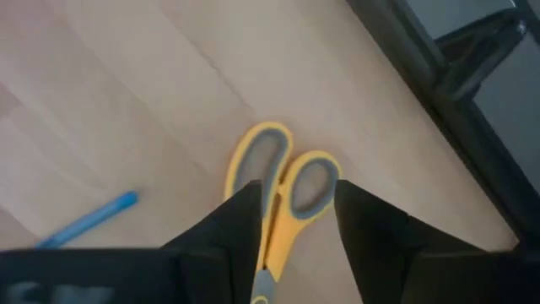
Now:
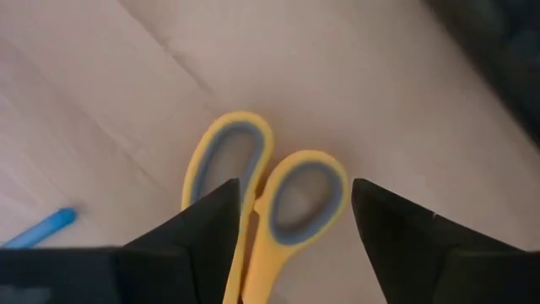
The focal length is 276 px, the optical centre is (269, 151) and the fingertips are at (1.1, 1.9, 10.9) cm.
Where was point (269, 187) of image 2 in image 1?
[289, 177]
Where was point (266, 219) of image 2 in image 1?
[286, 200]
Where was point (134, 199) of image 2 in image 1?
[186, 186]
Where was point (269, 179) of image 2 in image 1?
[289, 171]
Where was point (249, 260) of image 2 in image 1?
[272, 232]
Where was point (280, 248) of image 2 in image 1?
[295, 222]
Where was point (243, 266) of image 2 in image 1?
[268, 236]
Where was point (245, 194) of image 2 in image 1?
[272, 182]
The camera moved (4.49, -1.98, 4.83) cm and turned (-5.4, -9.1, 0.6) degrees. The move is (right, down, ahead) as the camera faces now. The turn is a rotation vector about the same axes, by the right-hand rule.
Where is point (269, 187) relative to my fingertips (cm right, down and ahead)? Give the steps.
In image 1: (289, 177)
Lens distortion: small
Without the rotation = (289, 177) rotated by (5.4, 9.1, -0.6) degrees = (334, 151)
Parallax in x = 334 - 269 = 65 px
Pixels from centre = 334 - 269 = 65 px
Depth = (focal length * move right - pixels from centre * move ahead) / parallax = (276 * 4.49 - 65 * 4.83) / 65 = (1239.24 - 313.95) / 65 = 925.29 / 65 = 14.2 cm
Right of the camera = (x - centre x) * depth / focal length = (269 - 269) * 14.2 / 276 = 0.0 cm
Down from the camera = (y - centre y) * depth / focal length = (187 - 151) * 14.2 / 276 = 1.9 cm
Offset = (right, down, depth) - fingertips = (0.0, 1.9, 14.2) - (1.1, 1.9, 10.9) = (-1.1, 0.0, 3.3) cm
Between the fingers? no
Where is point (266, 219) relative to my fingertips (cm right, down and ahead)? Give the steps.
In image 1: (286, 200)
Lens distortion: small
Without the rotation = (286, 200) rotated by (5.4, 9.1, -0.6) degrees = (331, 174)
Parallax in x = 331 - 266 = 65 px
Pixels from centre = 331 - 269 = 62 px
Depth = (focal length * move right - pixels from centre * move ahead) / parallax = (276 * 4.49 - 62 * 4.83) / 65 = (1239.24 - 299.46) / 65 = 939.78 / 65 = 14.5 cm
Right of the camera = (x - centre x) * depth / focal length = (266 - 269) * 14.5 / 276 = -0.2 cm
Down from the camera = (y - centre y) * depth / focal length = (219 - 151) * 14.5 / 276 = 3.6 cm
Offset = (right, down, depth) - fingertips = (-0.2, 3.6, 14.5) - (1.1, 1.9, 10.9) = (-1.3, 1.7, 3.6) cm
Between the fingers? no
